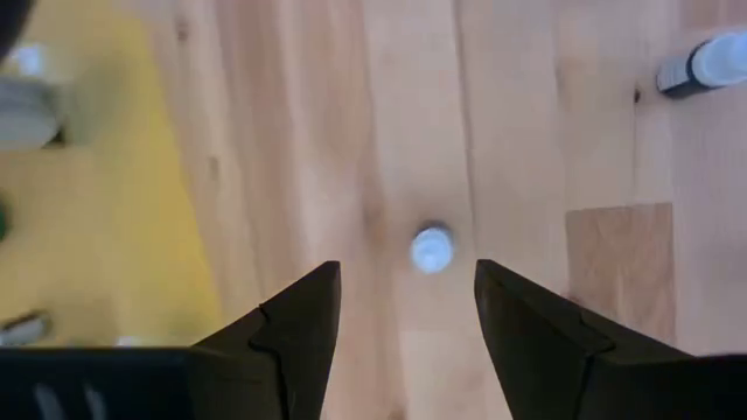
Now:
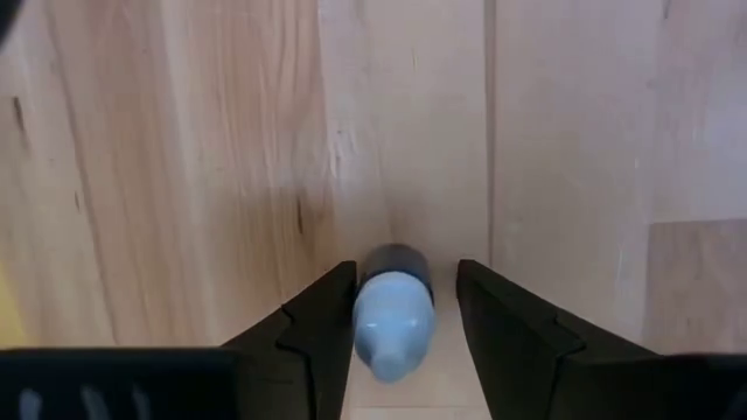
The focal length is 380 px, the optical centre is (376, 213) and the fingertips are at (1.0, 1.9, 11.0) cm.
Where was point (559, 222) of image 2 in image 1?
[513, 211]
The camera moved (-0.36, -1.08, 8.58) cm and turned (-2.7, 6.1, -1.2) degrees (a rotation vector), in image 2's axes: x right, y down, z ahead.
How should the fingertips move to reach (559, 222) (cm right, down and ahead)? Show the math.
Match in image 1: (513, 211)
Lens distortion: small
With the camera's turn undone = (513, 211) rotated by (2.7, -6.1, 1.2) degrees = (469, 196)
Disparity in x = 469 - 559 = -90 px
Pixels from centre = 469 - 376 = 93 px
Depth = (focal length · move right - pixels from centre · move ahead) / disparity = (380 · (-0.36) - 93 · 8.58) / (-90) = (-136.8 - 797.94) / (-90) = -934.74 / (-90) = 10.4 cm
Right of the camera = (x - centre x) · depth / focal length = (559 - 376) · 10.4 / 380 = 5.0 cm
Down from the camera = (y - centre y) · depth / focal length = (222 - 213) · 10.4 / 380 = 0.2 cm
From the fingertips = (right, down, depth) - fingertips = (5.0, 0.2, 10.4) - (1.0, 1.9, 11.0) = (4.0, -1.7, -0.6) cm
Between the fingers? maybe
